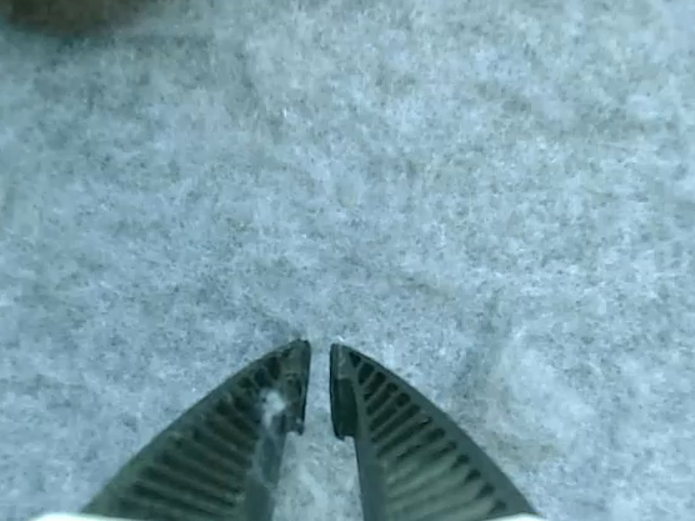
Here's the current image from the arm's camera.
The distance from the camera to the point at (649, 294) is 0.138 m.
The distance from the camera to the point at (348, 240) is 0.138 m.
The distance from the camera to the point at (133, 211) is 0.138 m.
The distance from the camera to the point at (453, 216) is 0.139 m.
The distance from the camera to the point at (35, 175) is 0.138 m.
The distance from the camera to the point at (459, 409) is 0.133 m.
